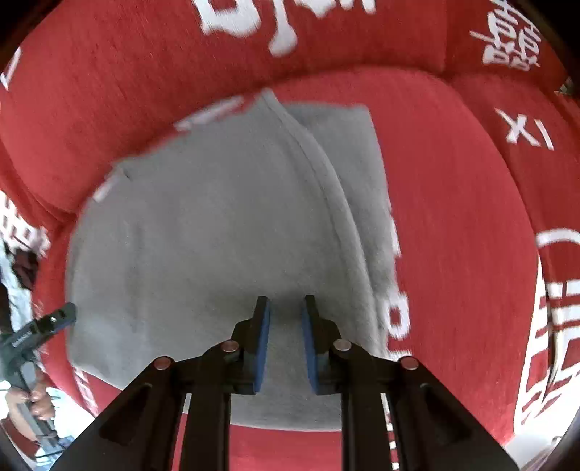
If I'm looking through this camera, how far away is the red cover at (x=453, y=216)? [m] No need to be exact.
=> Close to 0.13 metres.
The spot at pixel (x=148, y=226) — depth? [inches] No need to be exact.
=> 8 inches or so.
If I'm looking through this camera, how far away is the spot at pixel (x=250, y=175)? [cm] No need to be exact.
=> Roughly 18 centimetres from the viewpoint.
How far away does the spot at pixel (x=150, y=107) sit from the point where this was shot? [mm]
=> It's roughly 198 millimetres from the lens.
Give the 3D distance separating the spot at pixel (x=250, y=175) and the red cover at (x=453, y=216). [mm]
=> Roughly 168 millimetres.
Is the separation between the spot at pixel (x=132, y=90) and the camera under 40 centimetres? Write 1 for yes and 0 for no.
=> 1
